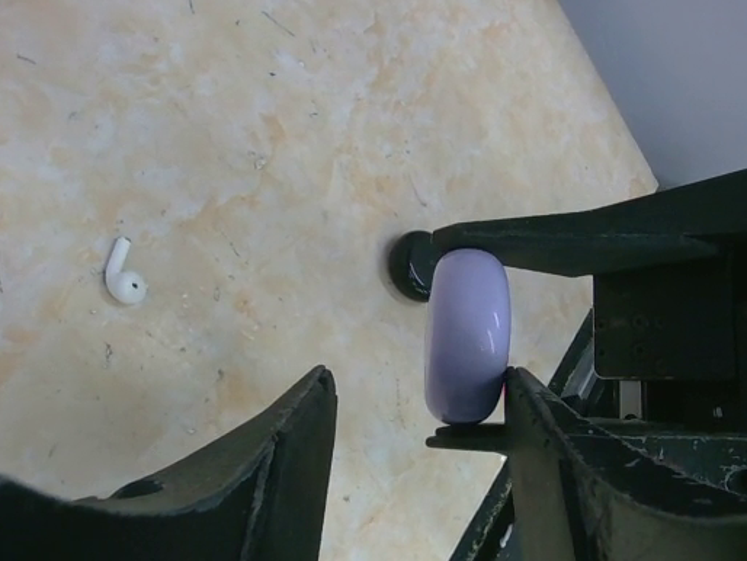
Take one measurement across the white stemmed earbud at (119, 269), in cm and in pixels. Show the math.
Actual size ≈ 2.7 cm
Edges: (112, 249), (133, 302)
Apparent size = √((133 − 112)² + (302 − 249)²) = 57 px
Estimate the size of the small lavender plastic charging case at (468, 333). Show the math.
Actual size ≈ 4.6 cm
Edges: (465, 424), (471, 248)
Apparent size = √((471 − 465)² + (424 − 248)²) = 176 px
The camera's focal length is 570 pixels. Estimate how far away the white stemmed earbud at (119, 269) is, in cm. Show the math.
Distance from the camera = focal length × actual size / apparent size = 570 × 2.7 / 57 = 27.0 cm
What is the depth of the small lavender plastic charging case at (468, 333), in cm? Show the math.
Distance from the camera = focal length × actual size / apparent size = 570 × 4.6 / 176 = 14.9 cm
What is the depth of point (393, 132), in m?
0.410
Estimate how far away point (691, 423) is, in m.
0.187
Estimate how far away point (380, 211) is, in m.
0.387
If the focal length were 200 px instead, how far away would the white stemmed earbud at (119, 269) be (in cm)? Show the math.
Distance from the camera = focal length × actual size / apparent size = 200 × 2.7 / 57 = 9.5 cm
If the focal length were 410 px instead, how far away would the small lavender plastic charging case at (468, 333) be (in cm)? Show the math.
Distance from the camera = focal length × actual size / apparent size = 410 × 4.6 / 176 = 10.7 cm
